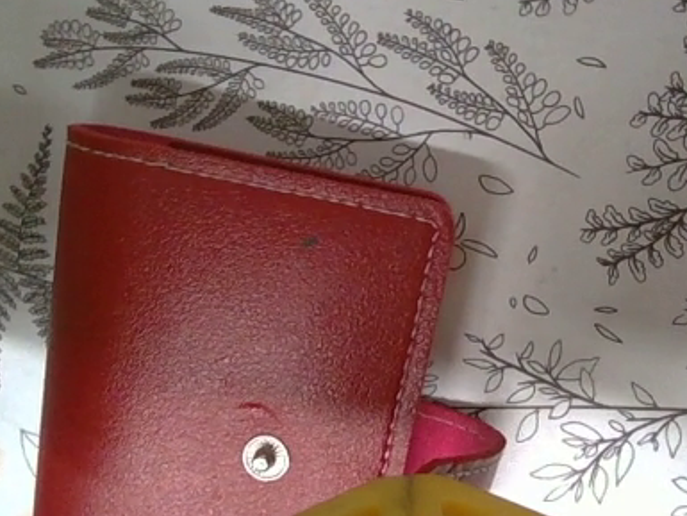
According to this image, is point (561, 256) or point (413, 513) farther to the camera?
point (561, 256)

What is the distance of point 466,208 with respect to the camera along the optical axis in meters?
0.129

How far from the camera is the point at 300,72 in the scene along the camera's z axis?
0.438 ft

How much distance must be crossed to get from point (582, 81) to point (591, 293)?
0.125 ft

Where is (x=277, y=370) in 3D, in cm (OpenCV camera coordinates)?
(-1.1, 2.0, 12.4)

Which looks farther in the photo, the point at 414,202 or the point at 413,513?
the point at 414,202

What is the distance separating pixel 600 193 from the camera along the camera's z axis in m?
0.121

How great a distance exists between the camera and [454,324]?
0.133m

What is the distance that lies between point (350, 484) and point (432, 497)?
45 millimetres

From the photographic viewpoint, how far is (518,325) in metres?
0.129

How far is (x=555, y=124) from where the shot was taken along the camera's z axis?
0.399 ft

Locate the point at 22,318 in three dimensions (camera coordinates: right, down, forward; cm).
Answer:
(-7.1, 1.3, 16.1)

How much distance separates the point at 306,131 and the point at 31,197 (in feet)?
0.211

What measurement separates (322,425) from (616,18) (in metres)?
0.087

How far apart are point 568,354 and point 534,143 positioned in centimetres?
4.0

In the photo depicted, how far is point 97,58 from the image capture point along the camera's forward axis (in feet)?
0.477

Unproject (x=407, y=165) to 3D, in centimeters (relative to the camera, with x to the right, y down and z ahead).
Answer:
(1.2, -1.7, 13.0)

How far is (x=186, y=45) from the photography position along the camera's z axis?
13.9cm

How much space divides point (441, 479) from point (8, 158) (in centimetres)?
11.9

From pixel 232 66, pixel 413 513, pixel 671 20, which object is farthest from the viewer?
pixel 232 66

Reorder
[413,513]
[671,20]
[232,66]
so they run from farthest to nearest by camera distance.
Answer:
[232,66], [671,20], [413,513]

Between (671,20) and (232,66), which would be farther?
(232,66)

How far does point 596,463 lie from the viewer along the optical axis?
0.129 metres
